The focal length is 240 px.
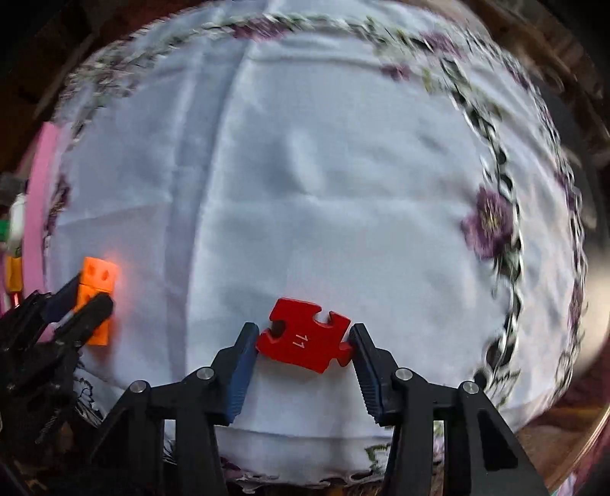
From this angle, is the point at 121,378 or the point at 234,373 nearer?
the point at 234,373

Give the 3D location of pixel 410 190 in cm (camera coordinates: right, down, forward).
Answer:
(6.6, -4.8, 13.0)

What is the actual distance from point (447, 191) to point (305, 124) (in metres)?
0.104

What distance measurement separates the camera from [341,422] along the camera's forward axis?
11.9cm

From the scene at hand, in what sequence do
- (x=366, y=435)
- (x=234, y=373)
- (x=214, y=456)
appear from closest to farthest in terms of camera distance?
(x=214, y=456) → (x=234, y=373) → (x=366, y=435)

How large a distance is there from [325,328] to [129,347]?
5.36 inches

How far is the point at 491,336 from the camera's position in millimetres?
119

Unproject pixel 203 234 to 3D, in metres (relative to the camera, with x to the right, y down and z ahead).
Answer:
(-0.060, -0.019, 0.130)

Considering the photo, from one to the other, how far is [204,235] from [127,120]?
0.157 metres

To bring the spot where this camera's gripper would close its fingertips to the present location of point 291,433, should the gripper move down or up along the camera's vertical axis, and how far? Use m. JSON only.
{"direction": "down", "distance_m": 0.066}

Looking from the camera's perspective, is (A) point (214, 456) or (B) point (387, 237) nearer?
(A) point (214, 456)

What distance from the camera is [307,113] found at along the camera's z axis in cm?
13.6

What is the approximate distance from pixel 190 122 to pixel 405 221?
0.549ft

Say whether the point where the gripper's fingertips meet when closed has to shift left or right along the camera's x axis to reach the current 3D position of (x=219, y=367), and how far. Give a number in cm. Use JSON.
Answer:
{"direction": "left", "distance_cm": 3.3}

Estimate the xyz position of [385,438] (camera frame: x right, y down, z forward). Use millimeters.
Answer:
(53, 112, 116)

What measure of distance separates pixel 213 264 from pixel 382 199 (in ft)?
0.348

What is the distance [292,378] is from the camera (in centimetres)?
12.2

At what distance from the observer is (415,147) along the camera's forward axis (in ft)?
0.434

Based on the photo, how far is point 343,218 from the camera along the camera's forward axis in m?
0.130

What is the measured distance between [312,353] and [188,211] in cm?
11.1

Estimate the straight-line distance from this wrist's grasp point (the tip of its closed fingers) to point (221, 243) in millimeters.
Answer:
70

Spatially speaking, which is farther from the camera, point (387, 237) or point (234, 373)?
point (387, 237)

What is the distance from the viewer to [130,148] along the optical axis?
0.137 m

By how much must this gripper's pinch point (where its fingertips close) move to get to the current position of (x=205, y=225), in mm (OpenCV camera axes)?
(-60, -61, 1)

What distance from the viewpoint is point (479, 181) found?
128 millimetres

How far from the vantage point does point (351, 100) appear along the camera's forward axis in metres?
0.136

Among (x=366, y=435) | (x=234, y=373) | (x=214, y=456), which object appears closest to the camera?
(x=214, y=456)
